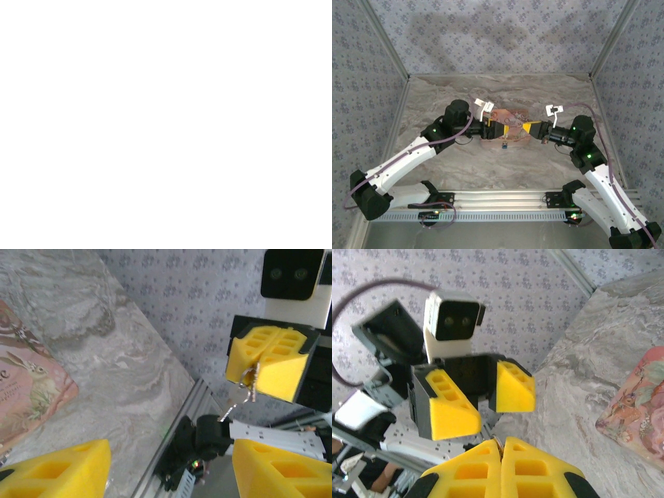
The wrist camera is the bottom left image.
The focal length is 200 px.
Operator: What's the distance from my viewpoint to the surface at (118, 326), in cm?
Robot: 56.5 cm or so.
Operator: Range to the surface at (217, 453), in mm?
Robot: Close to 404 mm.
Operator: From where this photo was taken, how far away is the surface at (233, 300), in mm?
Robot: Looks like 584 mm.
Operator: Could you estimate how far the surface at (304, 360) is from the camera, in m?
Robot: Estimated at 0.116 m.
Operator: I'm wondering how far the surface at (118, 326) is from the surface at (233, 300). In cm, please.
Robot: Straight line: 33.6 cm.
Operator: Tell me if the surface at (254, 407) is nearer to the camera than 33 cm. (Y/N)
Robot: N
